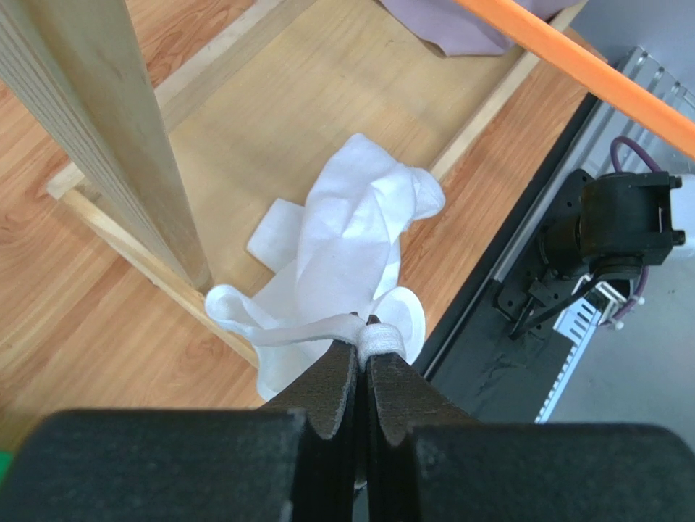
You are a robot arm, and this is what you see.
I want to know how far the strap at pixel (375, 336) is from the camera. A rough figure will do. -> 12 cm from the camera.
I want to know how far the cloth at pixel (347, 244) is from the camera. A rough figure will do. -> 40 cm from the camera.
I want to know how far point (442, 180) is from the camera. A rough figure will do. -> 46 cm from the camera.
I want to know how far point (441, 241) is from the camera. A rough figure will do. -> 49 cm from the camera.
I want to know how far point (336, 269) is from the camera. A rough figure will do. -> 39 cm from the camera.
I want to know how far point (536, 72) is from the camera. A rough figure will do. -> 55 cm from the camera.
